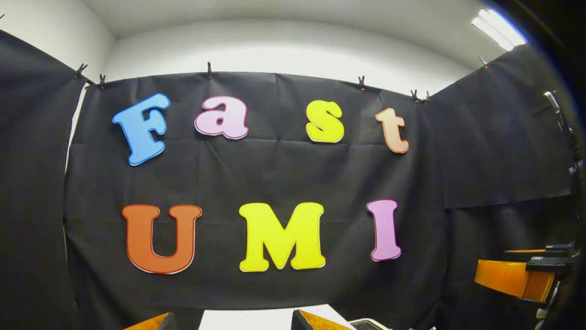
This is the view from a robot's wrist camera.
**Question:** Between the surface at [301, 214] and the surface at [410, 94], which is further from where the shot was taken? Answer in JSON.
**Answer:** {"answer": "surface at [410, 94]"}

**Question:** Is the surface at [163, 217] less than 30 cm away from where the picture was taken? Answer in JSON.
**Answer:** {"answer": false}

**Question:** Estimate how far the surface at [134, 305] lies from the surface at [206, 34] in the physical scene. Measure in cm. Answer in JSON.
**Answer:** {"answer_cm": 158.4}

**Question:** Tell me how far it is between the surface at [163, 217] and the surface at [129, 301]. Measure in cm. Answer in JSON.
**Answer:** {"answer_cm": 39.7}

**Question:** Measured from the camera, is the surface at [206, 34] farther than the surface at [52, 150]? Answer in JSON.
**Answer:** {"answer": true}

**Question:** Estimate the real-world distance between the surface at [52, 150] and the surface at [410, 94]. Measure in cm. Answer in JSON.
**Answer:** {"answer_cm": 193.3}

